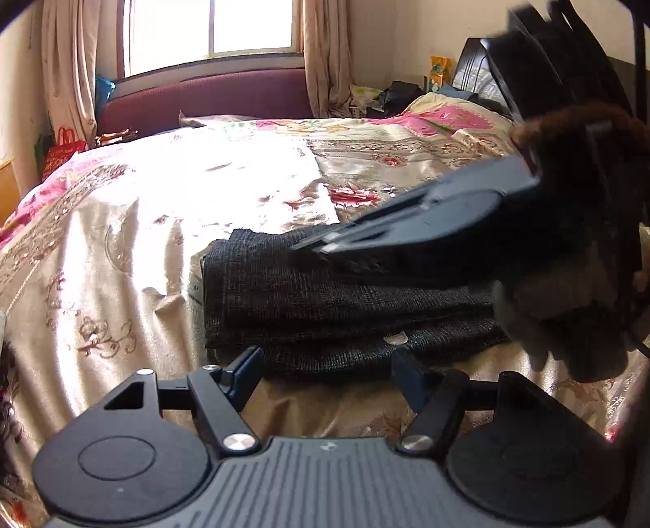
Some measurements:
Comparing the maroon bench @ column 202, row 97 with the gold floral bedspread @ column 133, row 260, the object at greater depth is the maroon bench.
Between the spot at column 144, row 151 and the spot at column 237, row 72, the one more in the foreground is the spot at column 144, row 151.
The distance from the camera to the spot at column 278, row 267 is 0.25 meters.
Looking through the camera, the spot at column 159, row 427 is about 0.06 meters away.
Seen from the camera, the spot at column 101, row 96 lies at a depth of 1.43 meters.
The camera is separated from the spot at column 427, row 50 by 1.57 meters.
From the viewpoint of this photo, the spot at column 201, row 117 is 1.76 meters away.
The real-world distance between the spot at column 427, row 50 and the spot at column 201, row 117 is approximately 1.66 meters.
